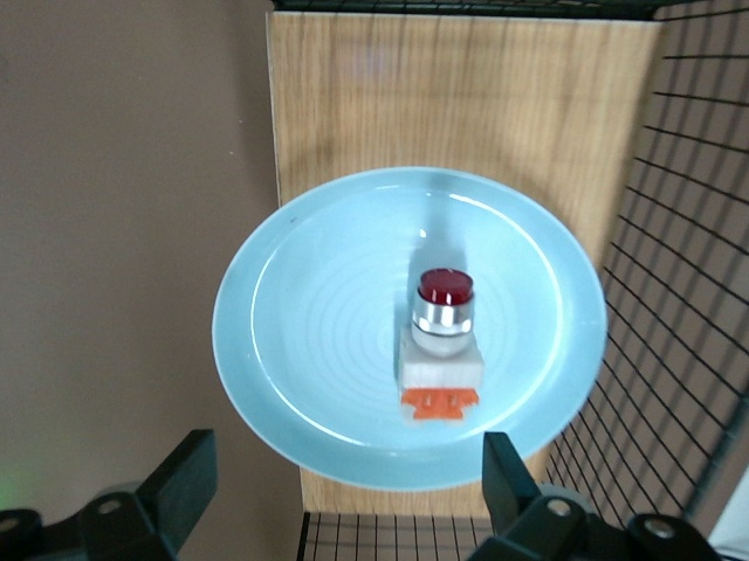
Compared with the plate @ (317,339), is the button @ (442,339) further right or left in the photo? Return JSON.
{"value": "right"}
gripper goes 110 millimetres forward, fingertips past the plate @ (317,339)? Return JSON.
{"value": true}
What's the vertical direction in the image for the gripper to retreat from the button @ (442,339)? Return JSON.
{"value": "down"}
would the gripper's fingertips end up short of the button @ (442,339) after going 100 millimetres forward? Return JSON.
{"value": false}
